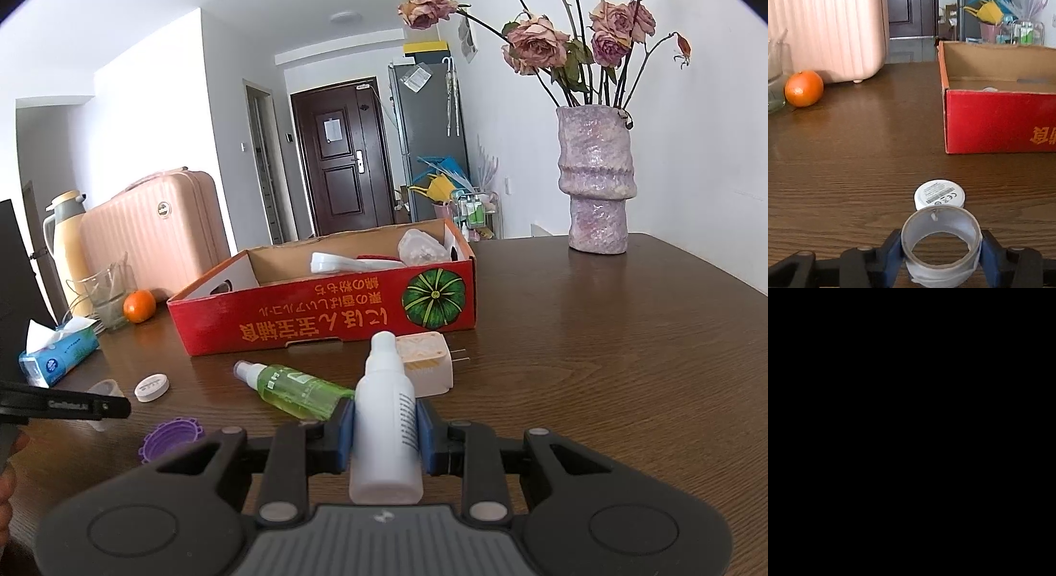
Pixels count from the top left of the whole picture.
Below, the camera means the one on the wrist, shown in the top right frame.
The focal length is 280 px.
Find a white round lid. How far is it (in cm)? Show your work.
Pixel: (939, 194)
Edges: (914, 195), (964, 192)
Span in pixels = sqrt((964 - 914)^2 + (195 - 192)^2) = 50 px
True span: about 4.1 cm
Distance from the camera = focal length * true span / span in pixels = 280 * 4.1 / 50 = 23.0 cm
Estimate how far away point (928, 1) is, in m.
3.983
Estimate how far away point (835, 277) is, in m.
0.094
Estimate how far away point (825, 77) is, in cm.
44.4
